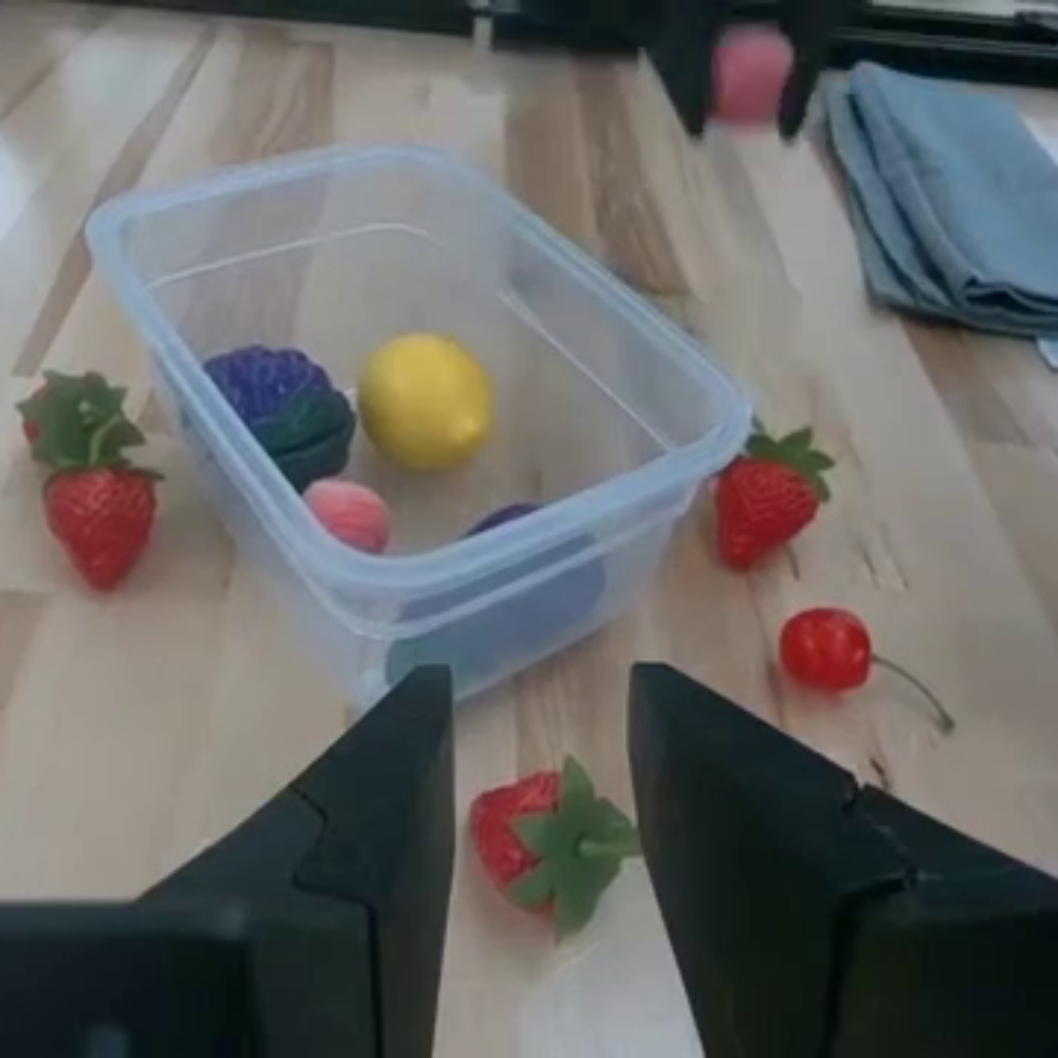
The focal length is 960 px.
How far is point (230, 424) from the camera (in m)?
0.213
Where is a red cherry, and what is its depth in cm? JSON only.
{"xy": [824, 645], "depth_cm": 27.0}
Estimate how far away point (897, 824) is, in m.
0.067
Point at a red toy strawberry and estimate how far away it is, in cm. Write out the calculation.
Location: (556, 839)
Edge pixels: (502, 789), (602, 889)
Span in the image = √((602 - 502)² + (889 - 789)²) = 141 px
Actual span ≈ 3.2 cm
Distance from the camera = focal length × actual span / span in the image = 960 × 3.2 / 141 = 21.8 cm
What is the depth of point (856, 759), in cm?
26.4
